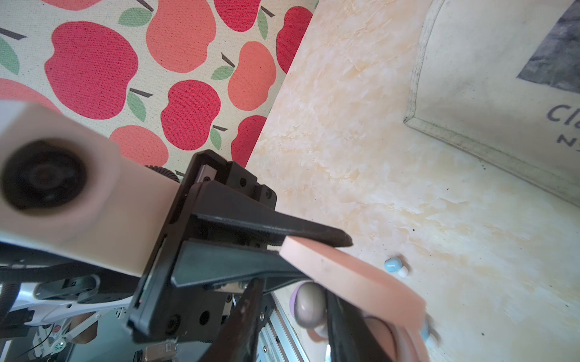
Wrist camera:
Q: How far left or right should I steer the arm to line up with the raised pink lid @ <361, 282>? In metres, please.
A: Roughly 0.022 m to the right for the raised pink lid @ <361, 282>.
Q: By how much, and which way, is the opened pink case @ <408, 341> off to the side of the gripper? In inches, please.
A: 1.6 in to the right.
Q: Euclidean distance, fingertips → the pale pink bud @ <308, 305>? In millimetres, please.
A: 12 mm.
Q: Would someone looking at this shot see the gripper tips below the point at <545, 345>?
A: No.
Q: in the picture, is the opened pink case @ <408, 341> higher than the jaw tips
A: No.
